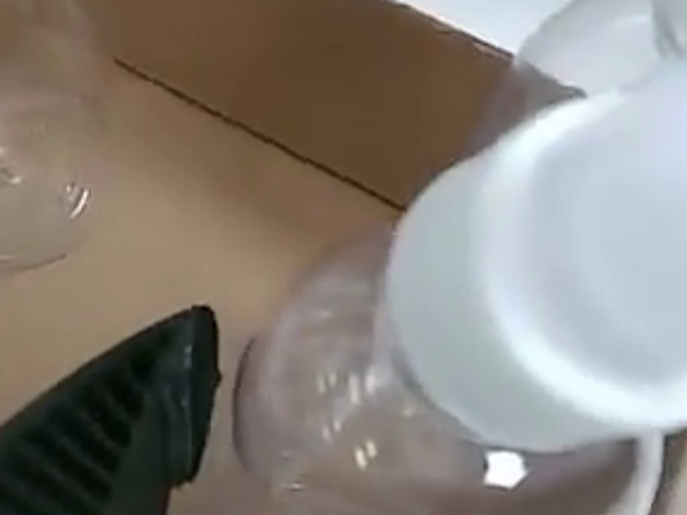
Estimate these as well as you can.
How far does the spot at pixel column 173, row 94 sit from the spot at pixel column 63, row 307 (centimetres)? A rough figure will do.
6 cm
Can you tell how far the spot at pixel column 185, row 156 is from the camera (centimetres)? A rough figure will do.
23 cm
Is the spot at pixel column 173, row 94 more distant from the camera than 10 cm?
yes
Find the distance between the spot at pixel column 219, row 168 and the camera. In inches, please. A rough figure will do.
9 in
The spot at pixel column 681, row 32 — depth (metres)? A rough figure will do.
0.11 m
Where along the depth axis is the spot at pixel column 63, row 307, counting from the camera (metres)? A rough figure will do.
0.20 m
